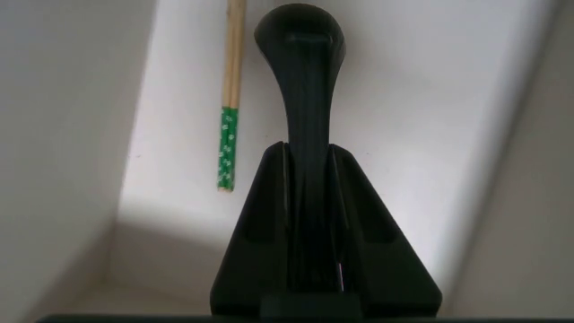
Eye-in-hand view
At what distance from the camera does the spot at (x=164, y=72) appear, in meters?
roughly 0.247 m
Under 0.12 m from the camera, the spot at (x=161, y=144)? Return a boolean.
false
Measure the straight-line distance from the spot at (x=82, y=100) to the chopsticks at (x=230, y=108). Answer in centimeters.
roughly 10.4 cm
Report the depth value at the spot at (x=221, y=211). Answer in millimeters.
roughly 269 mm
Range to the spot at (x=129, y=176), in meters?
roughly 0.267 m
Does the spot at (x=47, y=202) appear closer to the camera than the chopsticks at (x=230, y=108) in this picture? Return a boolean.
true
